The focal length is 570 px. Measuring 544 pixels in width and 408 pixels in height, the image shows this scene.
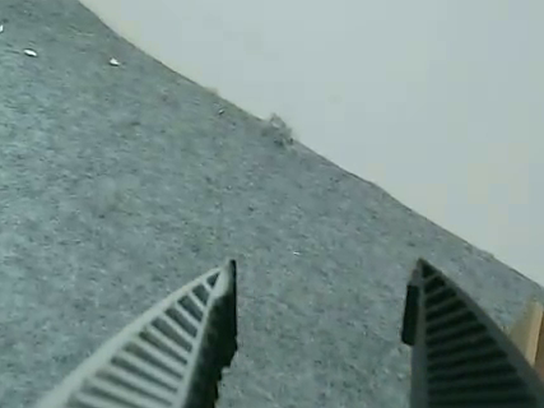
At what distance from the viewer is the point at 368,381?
311mm

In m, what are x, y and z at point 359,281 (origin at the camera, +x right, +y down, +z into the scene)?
(0.058, 0.051, 0.379)

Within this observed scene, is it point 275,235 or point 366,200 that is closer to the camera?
point 275,235

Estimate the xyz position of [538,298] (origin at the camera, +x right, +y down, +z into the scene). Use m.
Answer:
(0.211, 0.075, 0.448)

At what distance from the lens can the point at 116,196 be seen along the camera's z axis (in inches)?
14.31

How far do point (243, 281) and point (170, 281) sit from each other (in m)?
0.044

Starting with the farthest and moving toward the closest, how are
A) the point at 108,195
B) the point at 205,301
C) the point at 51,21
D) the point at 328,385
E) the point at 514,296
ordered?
the point at 51,21 > the point at 514,296 > the point at 108,195 > the point at 328,385 > the point at 205,301

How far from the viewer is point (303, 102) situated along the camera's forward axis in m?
0.496

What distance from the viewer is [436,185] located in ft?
1.553

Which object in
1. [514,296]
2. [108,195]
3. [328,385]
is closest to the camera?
[328,385]

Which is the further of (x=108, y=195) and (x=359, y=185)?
(x=359, y=185)

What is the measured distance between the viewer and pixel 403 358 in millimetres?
334

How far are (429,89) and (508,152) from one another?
7.8 cm

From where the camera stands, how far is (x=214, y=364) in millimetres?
107

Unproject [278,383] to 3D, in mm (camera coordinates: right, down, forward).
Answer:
(3, 89, 290)

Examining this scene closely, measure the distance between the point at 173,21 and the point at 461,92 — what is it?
0.262 metres

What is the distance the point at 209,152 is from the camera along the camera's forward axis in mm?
445

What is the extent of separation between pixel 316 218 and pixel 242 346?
0.143 meters

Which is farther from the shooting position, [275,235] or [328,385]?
[275,235]

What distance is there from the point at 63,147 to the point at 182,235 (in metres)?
0.105

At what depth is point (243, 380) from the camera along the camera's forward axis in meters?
0.283

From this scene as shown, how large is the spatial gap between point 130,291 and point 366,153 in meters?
0.256

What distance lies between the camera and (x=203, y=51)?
1.704 ft
